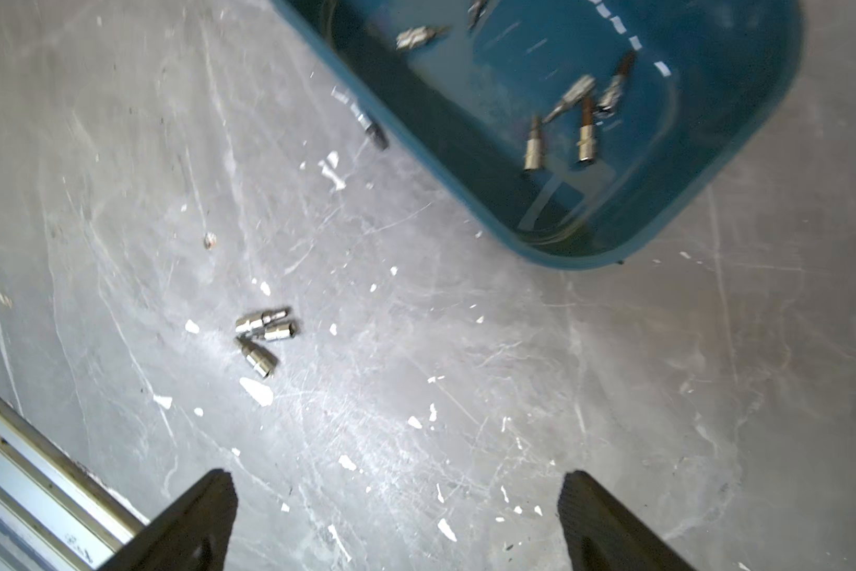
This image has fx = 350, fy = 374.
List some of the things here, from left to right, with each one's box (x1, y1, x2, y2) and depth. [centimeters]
1. silver metal connector: [235, 337, 277, 378], 24.3 cm
2. silver metal connector: [255, 322, 297, 342], 24.1 cm
3. silver metal connector: [396, 26, 450, 51], 23.3 cm
4. silver metal connector: [524, 114, 544, 171], 22.3 cm
5. silver metal connector: [544, 74, 596, 124], 22.0 cm
6. silver metal connector: [577, 95, 596, 164], 21.9 cm
7. silver metal connector: [595, 50, 637, 119], 21.8 cm

